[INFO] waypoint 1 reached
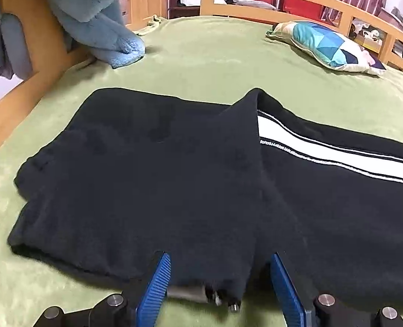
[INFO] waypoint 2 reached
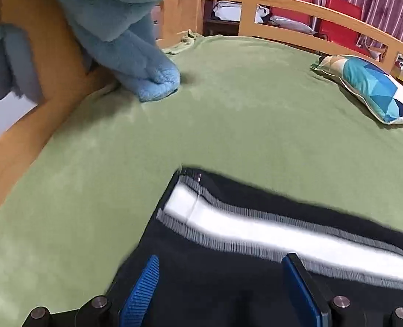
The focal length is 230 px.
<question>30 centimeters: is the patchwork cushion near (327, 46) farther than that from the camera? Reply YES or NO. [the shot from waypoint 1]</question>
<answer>YES</answer>
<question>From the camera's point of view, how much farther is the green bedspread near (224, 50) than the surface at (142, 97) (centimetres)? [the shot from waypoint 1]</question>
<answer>27.0</answer>
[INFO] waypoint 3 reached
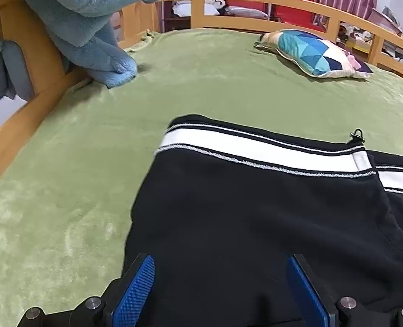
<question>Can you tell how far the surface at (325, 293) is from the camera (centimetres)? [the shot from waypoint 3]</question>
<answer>6.8</answer>
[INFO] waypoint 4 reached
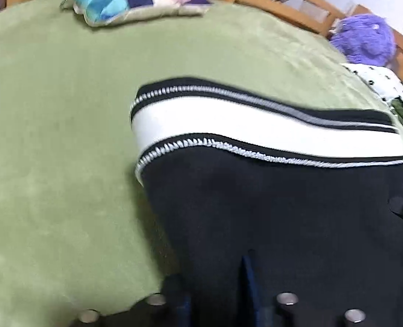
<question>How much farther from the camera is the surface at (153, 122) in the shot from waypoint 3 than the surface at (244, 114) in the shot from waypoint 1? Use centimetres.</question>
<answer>16.2</answer>
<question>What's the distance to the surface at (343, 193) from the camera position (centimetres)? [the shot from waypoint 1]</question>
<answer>19.2</answer>
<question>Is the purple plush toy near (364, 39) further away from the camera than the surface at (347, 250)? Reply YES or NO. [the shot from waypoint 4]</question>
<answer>YES</answer>
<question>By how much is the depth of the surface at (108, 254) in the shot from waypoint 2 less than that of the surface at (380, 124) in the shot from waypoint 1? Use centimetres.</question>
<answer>15.8</answer>
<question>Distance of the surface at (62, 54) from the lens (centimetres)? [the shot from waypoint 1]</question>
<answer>42.5</answer>
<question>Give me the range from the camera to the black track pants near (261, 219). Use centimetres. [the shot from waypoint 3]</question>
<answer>19.1</answer>
